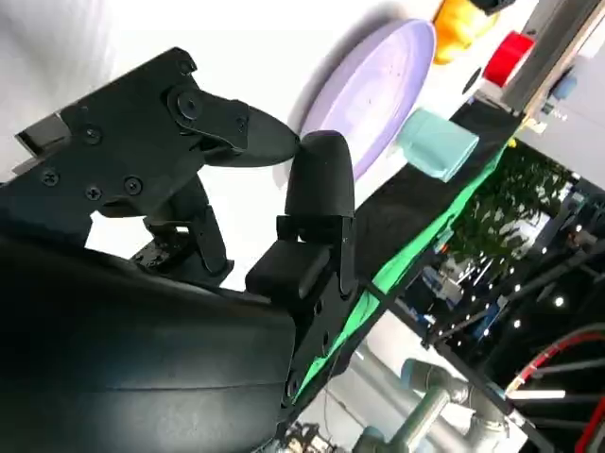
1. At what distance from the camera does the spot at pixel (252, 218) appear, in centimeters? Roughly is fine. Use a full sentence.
From the lens, the spot at pixel (252, 218) is about 36 centimeters away.
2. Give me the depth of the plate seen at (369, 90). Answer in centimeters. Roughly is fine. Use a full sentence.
The plate seen at (369, 90) sits 35 centimeters from the camera.
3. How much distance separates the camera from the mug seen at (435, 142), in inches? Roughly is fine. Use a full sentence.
Relative to the camera, the mug seen at (435, 142) sits at a depth of 20 inches.
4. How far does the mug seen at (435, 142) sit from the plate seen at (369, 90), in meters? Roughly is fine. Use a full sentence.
The distance from the plate seen at (369, 90) to the mug seen at (435, 142) is 0.20 meters.
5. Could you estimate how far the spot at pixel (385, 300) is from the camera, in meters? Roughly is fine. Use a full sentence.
The z-distance from the camera to the spot at pixel (385, 300) is 0.91 meters.
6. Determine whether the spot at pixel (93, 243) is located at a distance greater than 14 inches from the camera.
No
